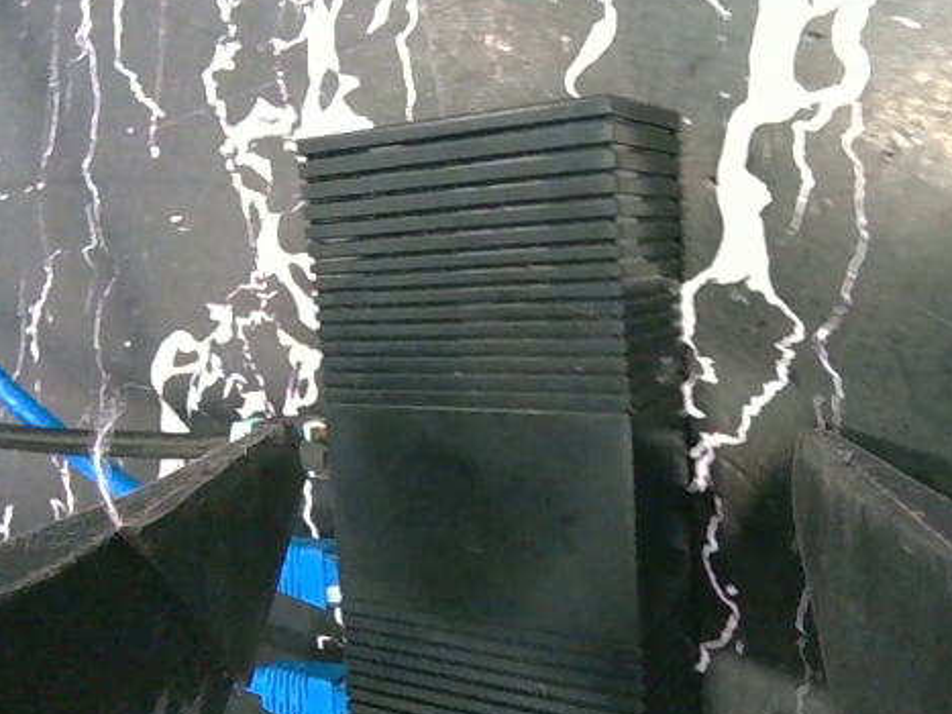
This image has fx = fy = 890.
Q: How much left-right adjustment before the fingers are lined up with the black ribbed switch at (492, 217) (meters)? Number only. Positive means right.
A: -0.007
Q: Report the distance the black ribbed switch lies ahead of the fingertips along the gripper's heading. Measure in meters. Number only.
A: 0.028
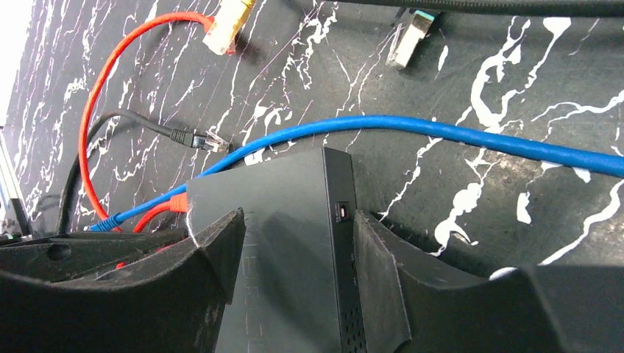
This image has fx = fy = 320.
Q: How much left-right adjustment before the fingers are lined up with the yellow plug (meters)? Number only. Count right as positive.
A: -0.038
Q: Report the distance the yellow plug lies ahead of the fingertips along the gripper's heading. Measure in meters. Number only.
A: 0.089
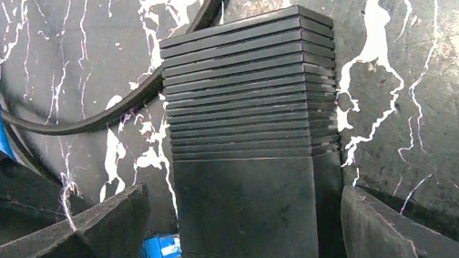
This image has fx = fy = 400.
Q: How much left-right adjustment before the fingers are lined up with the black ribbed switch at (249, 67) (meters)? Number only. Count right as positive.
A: 0.004
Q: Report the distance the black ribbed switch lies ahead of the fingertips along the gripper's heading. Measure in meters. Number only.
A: 0.030
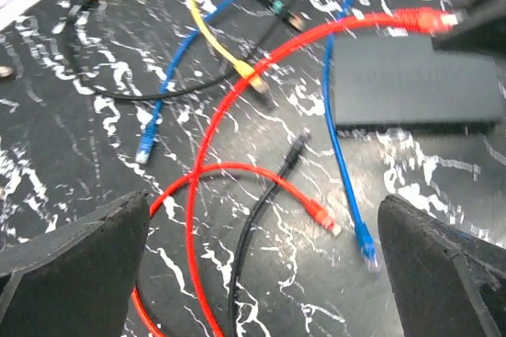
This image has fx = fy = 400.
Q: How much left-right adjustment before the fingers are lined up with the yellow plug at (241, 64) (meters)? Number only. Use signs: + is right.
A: -0.026
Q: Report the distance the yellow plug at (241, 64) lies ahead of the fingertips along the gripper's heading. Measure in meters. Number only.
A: 0.260
